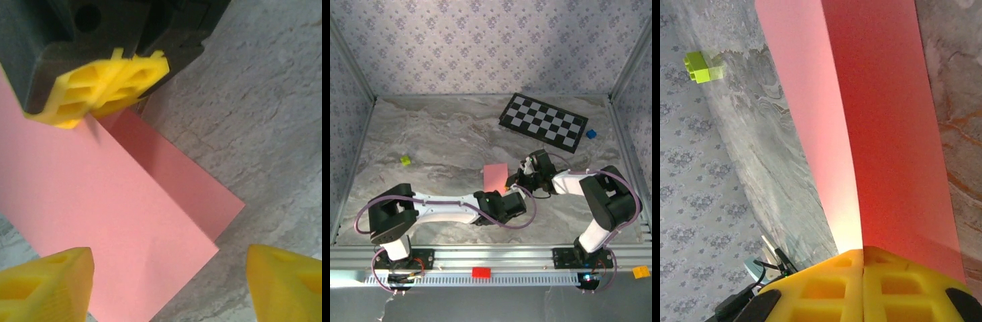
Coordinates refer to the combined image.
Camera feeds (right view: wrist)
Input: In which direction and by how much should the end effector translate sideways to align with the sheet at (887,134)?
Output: right 0.7 cm
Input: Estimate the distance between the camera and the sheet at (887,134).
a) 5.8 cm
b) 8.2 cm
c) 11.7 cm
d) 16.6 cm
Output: b)
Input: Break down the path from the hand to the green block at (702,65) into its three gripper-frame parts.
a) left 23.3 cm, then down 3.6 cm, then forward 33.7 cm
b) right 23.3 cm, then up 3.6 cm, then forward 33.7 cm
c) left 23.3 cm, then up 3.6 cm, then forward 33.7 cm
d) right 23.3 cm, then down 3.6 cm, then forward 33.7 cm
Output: c)
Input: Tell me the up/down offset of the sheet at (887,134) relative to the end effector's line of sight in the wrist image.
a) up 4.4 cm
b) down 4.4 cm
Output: a)
